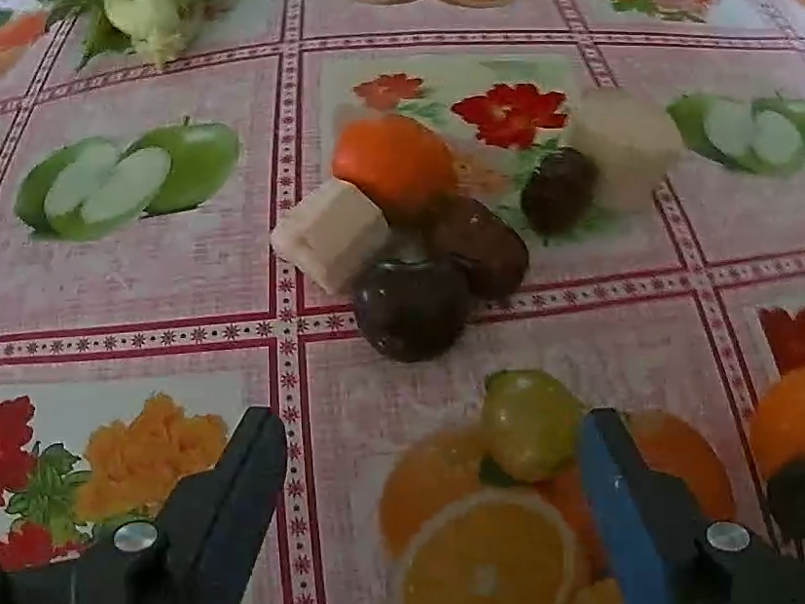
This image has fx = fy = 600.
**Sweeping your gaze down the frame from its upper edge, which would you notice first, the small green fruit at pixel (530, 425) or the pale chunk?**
the pale chunk

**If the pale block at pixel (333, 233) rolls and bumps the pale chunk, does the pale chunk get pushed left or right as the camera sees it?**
right

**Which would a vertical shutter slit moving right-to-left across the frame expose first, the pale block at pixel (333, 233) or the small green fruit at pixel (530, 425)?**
the small green fruit

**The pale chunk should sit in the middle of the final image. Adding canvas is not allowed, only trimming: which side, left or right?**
left

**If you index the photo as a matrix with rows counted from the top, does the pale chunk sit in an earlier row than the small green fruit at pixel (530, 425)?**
yes

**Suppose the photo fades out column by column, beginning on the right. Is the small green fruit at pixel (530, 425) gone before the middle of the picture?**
yes

